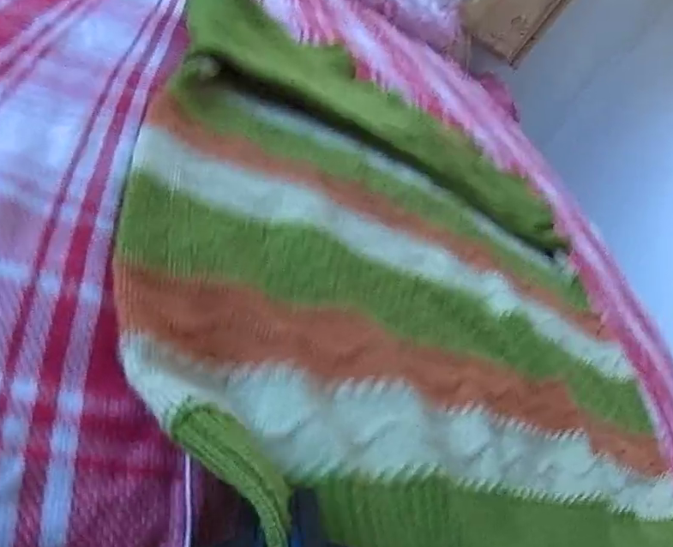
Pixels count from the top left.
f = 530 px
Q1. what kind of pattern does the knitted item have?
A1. it has wavy stripes in green, orange and off-white.

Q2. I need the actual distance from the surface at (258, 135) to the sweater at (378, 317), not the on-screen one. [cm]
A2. Looks like 14 cm.

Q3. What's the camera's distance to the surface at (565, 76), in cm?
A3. Approximately 215 cm.

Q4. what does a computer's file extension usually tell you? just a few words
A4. the type of file

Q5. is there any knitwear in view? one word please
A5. yes

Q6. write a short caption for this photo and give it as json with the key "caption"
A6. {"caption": "a knitted garment lying on plaid fabric"}

